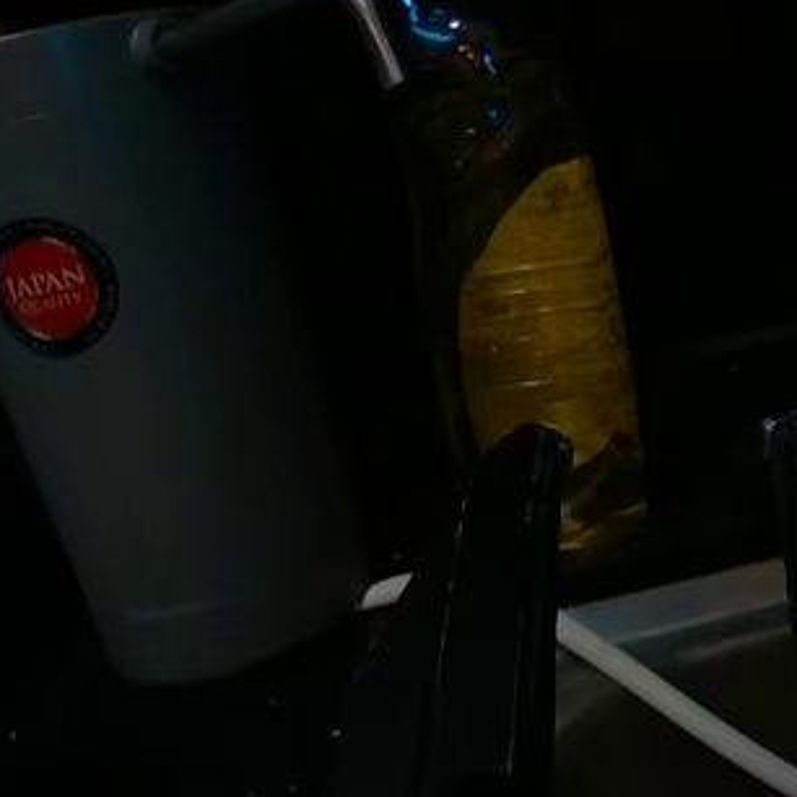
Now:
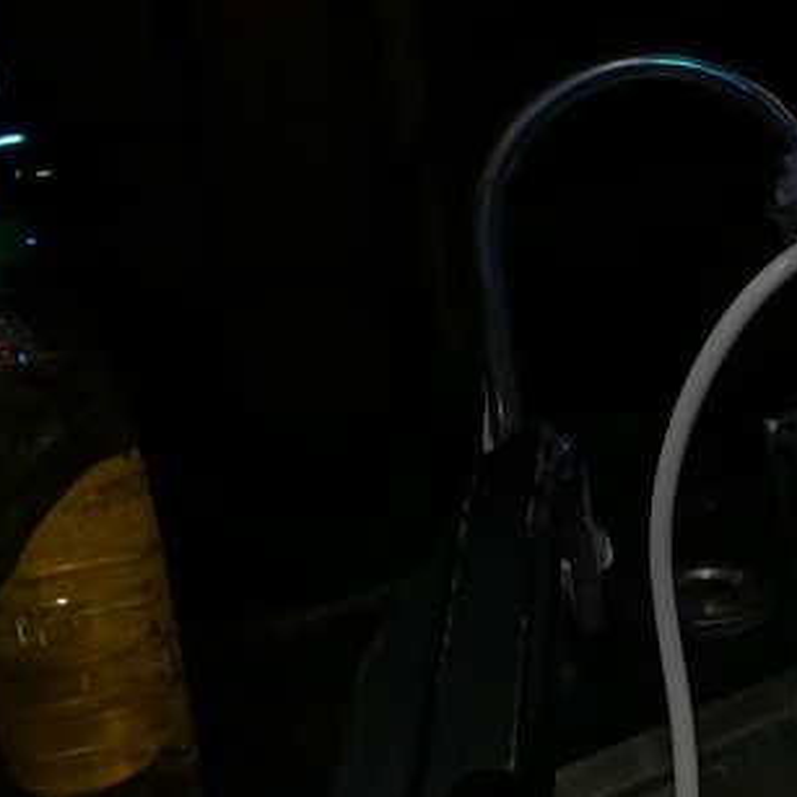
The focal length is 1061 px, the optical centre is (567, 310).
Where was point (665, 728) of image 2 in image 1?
out of view
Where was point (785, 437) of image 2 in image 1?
on the gripper
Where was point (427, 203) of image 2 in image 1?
out of view
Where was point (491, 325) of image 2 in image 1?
out of view
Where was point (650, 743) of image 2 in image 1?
out of view
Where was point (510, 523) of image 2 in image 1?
on the gripper
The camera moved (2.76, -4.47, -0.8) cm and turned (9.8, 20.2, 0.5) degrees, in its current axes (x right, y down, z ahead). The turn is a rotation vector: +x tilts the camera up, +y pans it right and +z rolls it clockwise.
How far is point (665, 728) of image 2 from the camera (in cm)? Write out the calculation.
In image 1: out of view, so can't triangulate
Estimated depth ≈ 49.6 cm
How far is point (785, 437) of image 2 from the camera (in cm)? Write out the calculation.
In image 1: it moves with the camera, so can't triangulate
Estimated depth ≈ 10.1 cm
